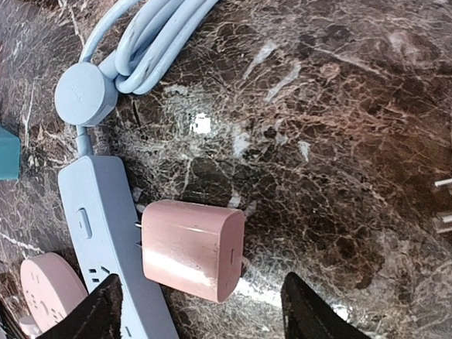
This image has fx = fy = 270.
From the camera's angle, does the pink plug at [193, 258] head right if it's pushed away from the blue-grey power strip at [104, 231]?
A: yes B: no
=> A
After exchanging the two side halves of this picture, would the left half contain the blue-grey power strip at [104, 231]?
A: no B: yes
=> A
